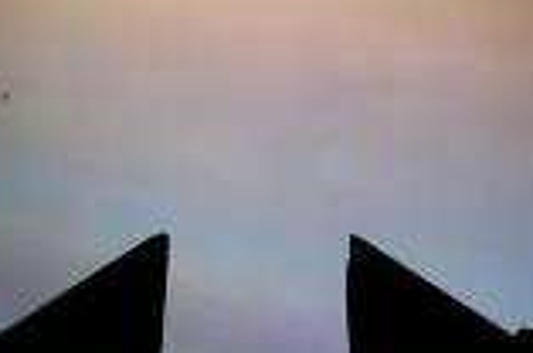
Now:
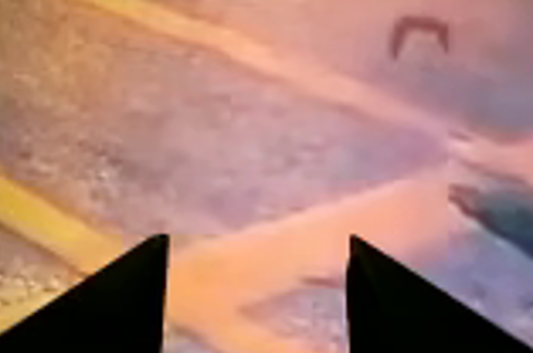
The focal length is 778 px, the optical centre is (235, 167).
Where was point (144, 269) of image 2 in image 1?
on the gripper
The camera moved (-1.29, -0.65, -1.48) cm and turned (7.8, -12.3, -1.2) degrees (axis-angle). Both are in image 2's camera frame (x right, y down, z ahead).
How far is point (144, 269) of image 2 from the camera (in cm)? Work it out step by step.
In image 1: it moves with the camera, so can't triangulate
Depth ≈ 14.4 cm
